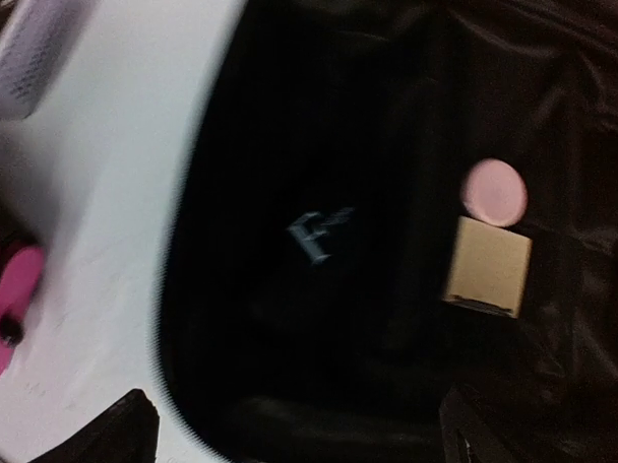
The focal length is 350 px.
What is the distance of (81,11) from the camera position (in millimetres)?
306

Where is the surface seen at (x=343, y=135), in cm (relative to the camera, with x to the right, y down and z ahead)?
(2.7, -7.7, 27.2)

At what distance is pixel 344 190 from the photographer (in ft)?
0.863

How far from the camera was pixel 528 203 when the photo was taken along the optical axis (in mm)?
256

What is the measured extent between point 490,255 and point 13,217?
1.583 feet

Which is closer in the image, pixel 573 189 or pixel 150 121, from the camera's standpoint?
pixel 573 189

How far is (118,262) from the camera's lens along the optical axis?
28.8 cm

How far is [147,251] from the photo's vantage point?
28.8cm

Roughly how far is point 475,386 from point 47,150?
469 millimetres

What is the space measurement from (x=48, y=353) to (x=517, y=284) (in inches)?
17.66

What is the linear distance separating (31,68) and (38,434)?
404mm

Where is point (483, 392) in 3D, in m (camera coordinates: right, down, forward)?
(0.128, 0.116, 0.214)

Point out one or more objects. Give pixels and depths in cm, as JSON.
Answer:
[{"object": "pink disc", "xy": [492, 192], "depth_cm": 25.4}, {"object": "pale letter", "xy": [309, 243], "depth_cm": 25.4}, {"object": "tan box", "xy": [487, 265], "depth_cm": 25.0}]

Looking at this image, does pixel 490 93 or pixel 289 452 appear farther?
pixel 490 93

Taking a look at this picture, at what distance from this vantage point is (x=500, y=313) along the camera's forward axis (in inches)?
9.57

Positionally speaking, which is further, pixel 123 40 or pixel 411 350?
pixel 123 40

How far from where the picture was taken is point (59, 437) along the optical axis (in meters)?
0.265

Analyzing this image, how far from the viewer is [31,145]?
31.0 cm
